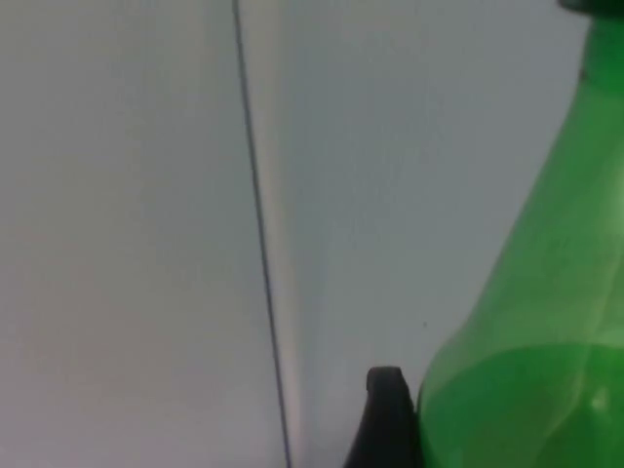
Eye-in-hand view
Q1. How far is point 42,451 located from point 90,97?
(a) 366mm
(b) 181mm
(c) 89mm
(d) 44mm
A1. b

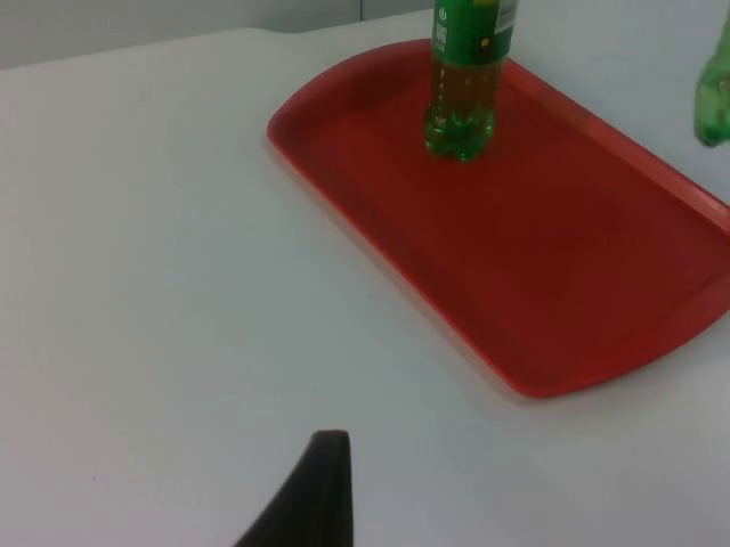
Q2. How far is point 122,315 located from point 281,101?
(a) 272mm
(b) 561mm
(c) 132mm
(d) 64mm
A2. a

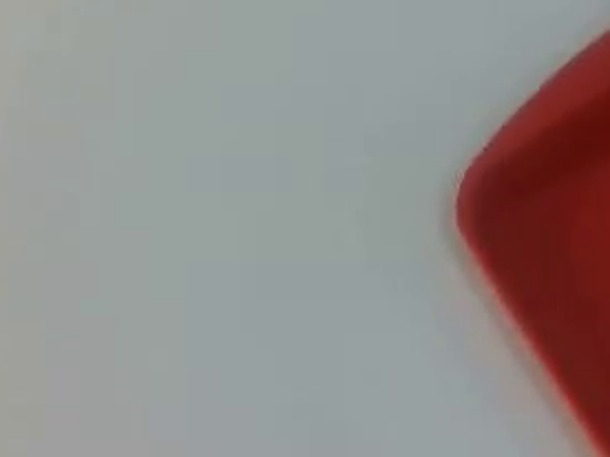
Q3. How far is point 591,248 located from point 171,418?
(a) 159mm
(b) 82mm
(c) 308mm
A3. a

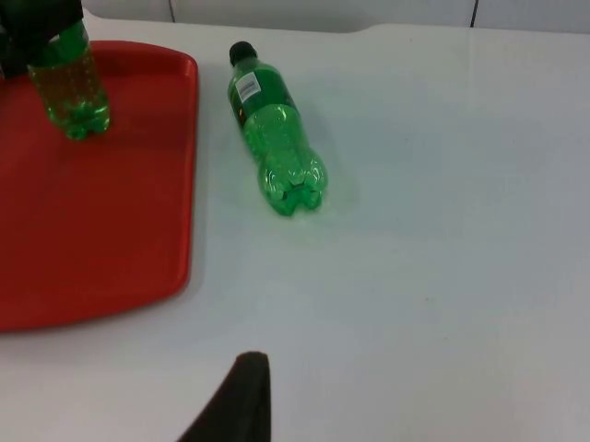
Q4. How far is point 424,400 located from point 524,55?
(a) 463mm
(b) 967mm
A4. a

